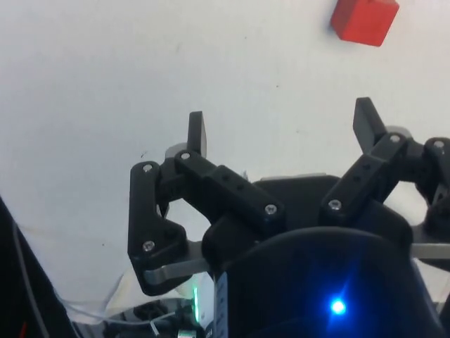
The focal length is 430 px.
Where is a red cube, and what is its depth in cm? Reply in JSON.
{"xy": [365, 20], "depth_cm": 47.5}
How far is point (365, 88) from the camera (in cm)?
58.8
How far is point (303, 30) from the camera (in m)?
0.523
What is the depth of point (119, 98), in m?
0.565
